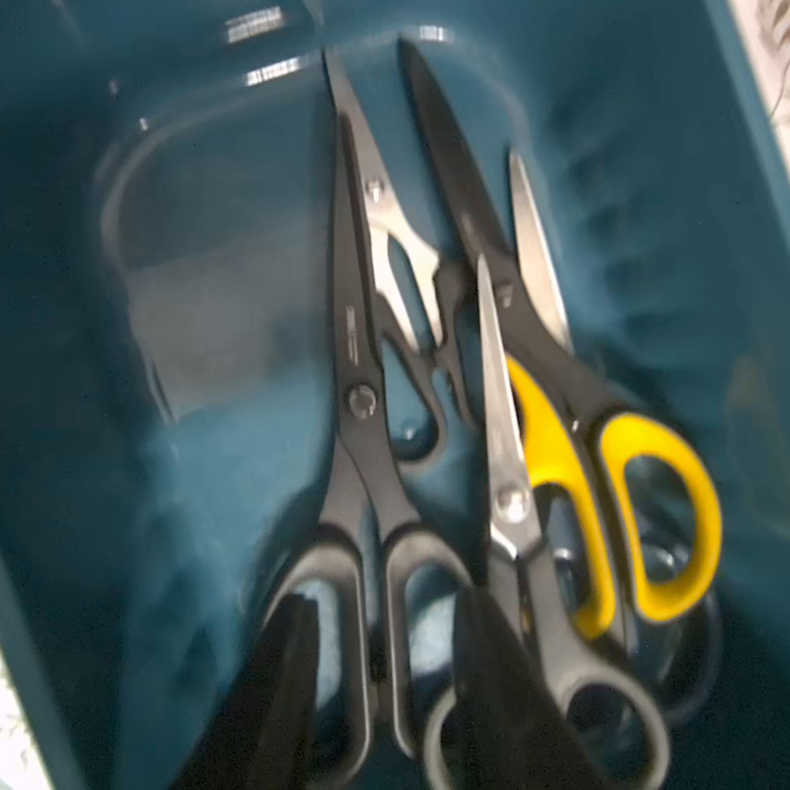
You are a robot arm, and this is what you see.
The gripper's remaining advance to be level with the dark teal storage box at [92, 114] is 8.3 cm.
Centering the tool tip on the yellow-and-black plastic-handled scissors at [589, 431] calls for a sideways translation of 5.5 cm to the right.
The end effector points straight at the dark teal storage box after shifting 7.5 cm to the left and 7.2 cm up.
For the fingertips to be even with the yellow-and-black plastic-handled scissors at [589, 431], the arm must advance 4.9 cm.
